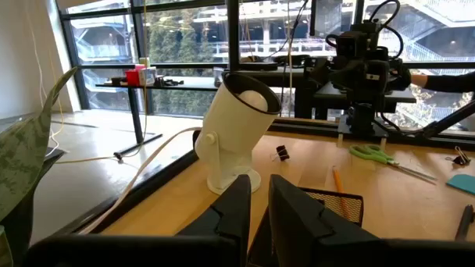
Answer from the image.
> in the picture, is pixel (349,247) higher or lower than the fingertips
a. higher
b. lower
b
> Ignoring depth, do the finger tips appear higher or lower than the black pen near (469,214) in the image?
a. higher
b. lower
a
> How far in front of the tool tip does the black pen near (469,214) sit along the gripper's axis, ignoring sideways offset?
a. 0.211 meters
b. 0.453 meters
a
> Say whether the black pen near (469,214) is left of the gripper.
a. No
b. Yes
a
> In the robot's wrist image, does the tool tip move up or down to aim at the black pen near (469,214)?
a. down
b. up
a
